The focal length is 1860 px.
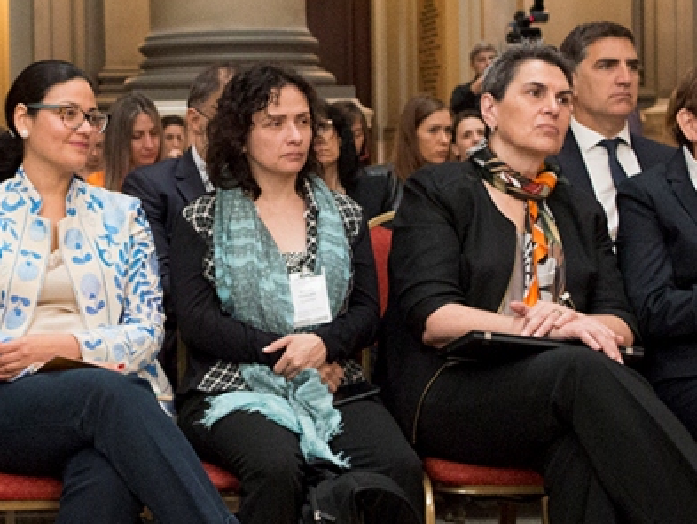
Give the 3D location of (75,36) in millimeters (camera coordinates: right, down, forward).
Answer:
(-2249, -1860, 15691)

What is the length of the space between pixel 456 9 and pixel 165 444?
1123cm

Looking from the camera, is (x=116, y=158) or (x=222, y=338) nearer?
(x=222, y=338)

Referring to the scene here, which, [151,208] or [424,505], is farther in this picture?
[151,208]

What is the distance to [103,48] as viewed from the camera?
49.7ft

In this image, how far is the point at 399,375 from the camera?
4.46 meters

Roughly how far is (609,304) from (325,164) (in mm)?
2201

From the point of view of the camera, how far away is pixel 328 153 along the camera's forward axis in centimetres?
652

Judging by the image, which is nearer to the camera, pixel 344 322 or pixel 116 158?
pixel 344 322

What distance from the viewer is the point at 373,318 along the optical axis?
14.8 feet

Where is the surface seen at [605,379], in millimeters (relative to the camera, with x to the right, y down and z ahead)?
(544, 248, 3914)

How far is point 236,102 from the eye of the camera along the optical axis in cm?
450

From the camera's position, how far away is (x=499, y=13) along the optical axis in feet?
45.6

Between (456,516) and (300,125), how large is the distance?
212 cm

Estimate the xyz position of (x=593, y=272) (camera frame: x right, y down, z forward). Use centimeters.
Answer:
(60, 3, 452)

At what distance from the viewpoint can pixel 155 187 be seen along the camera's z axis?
520cm

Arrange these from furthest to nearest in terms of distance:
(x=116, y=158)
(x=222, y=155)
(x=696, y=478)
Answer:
(x=116, y=158)
(x=222, y=155)
(x=696, y=478)

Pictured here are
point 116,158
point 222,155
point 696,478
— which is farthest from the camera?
point 116,158

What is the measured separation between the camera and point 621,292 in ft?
14.9

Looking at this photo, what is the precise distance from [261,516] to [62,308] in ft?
2.47

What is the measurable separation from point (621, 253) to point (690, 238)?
0.18 metres

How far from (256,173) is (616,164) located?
1362mm

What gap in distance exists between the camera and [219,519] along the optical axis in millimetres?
3803
